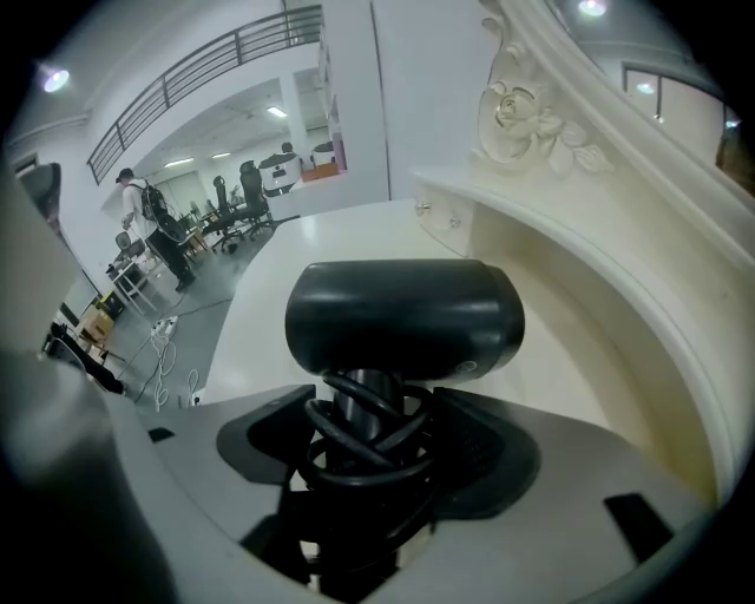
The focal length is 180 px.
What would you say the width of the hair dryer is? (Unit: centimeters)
5.8

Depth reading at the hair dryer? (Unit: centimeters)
7.3

